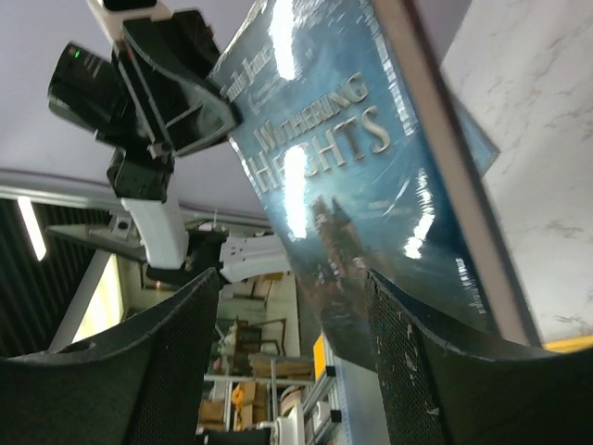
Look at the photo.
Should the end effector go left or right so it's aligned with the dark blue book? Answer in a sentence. Pretty sure it's right.
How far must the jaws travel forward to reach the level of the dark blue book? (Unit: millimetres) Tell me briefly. Approximately 55 mm.
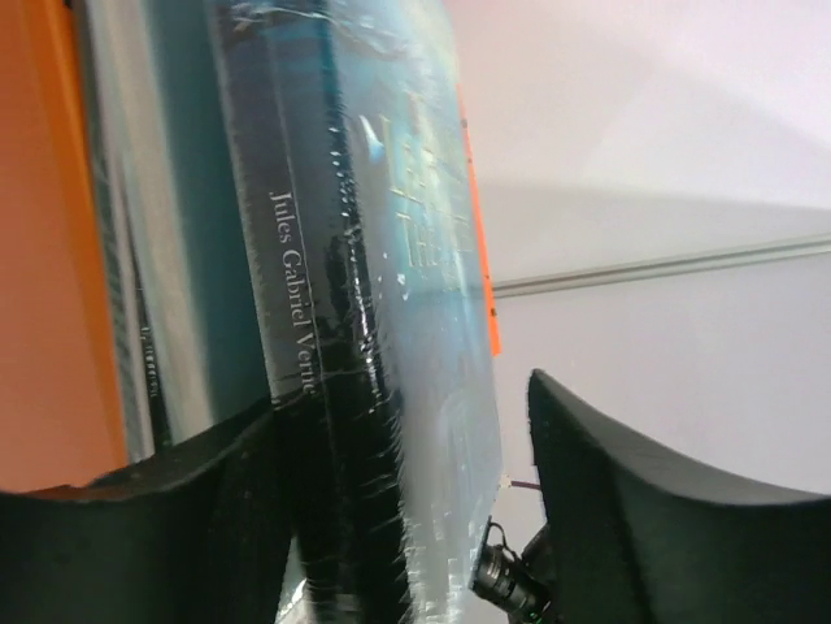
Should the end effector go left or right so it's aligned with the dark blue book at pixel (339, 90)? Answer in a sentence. Pretty sure it's left.
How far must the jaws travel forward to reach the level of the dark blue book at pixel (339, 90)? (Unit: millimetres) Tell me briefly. Approximately 18 mm.
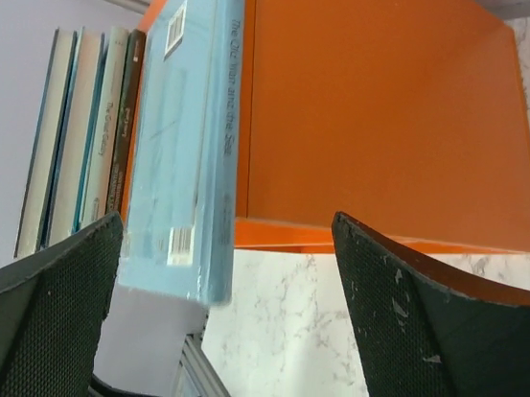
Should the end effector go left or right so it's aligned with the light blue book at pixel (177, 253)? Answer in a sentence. Pretty sure it's left.
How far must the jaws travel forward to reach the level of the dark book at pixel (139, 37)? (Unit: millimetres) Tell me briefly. Approximately 268 mm.
